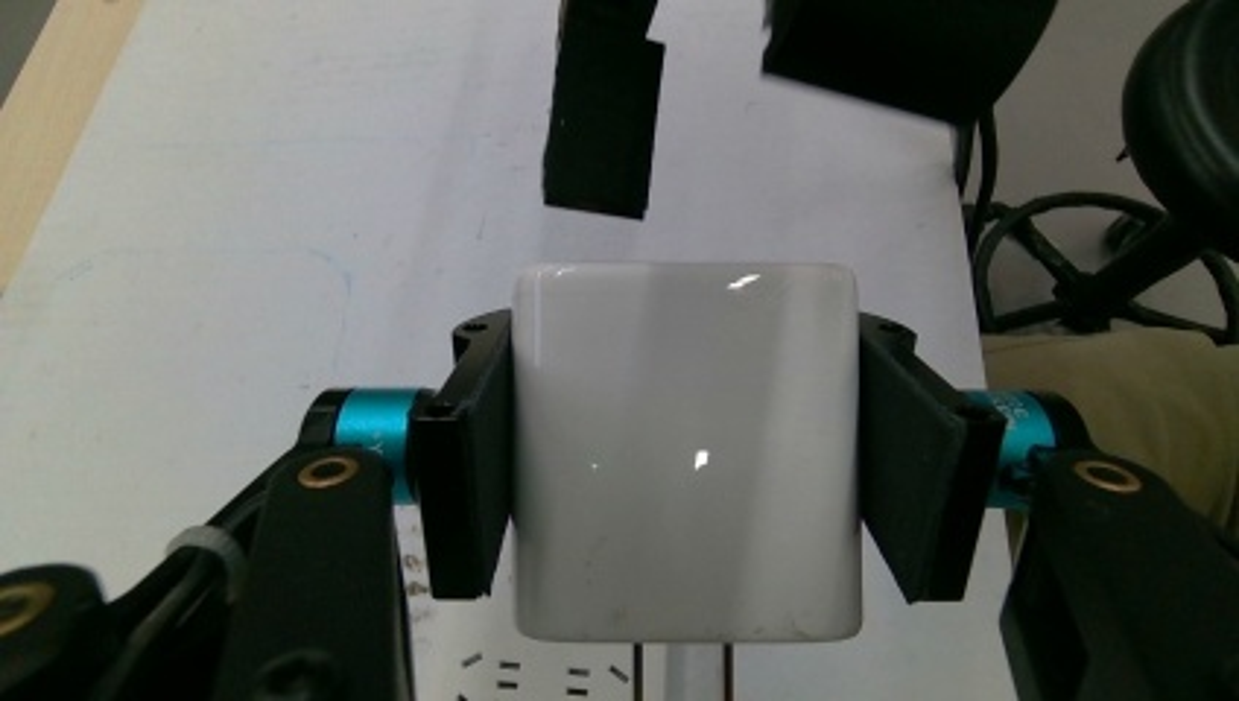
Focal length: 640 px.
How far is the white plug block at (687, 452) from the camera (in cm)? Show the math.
Actual size ≈ 4.6 cm
Edges: (518, 452), (854, 452)
Size in pixels = 854 - 518 = 336 px
Distance = focal length * actual size / size in pixels = 640 * 4.6 / 336 = 8.8 cm
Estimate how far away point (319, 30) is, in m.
0.39
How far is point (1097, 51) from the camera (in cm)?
115.8
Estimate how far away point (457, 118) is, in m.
0.36
